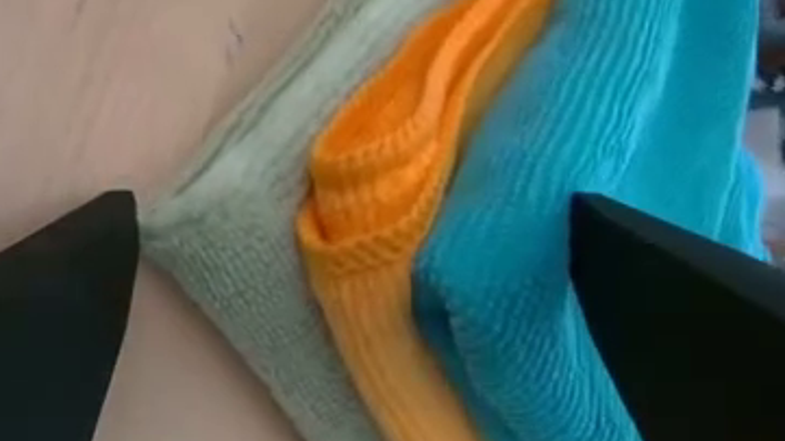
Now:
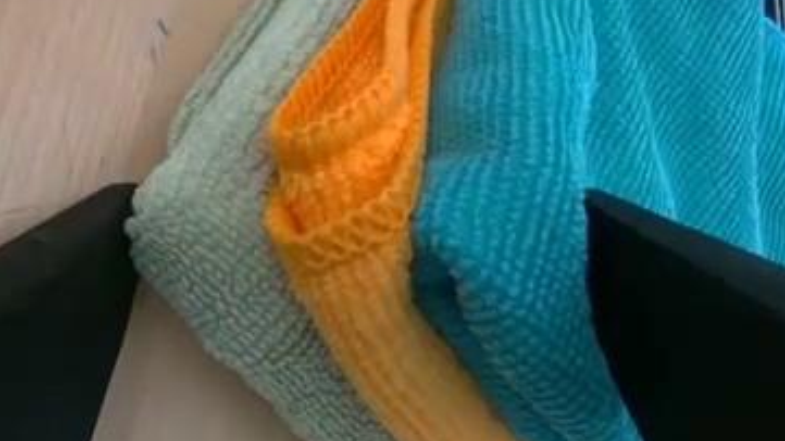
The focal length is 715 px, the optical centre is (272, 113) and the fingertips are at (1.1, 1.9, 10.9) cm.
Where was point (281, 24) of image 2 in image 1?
[334, 55]
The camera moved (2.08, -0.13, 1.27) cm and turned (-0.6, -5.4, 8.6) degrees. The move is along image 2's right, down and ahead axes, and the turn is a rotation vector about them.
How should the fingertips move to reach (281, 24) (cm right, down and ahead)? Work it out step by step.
Match in image 1: (334, 55)
Lens distortion: small
Corrected for the turn = (334, 55) rotated by (0.6, 5.4, -8.6) degrees = (392, 33)
Shift in x = 392 - 281 = 111 px
Pixels from centre = 392 - 272 = 120 px
Depth = (focal length * move right - pixels from centre * move ahead) / shift = (715 * 2.08 - 120 * 1.27) / 111 = (1487.2 - 152.4) / 111 = 1334.8 / 111 = 12.0 cm
Right of the camera = (x - centre x) * depth / focal length = (281 - 272) * 12.0 / 715 = 0.2 cm
Down from the camera = (y - centre y) * depth / focal length = (24 - 113) * 12.0 / 715 = -1.5 cm
Offset = (right, down, depth) - fingertips = (0.2, -1.5, 12.0) - (1.1, 1.9, 10.9) = (-0.9, -3.4, 1.1) cm
Between the fingers? no
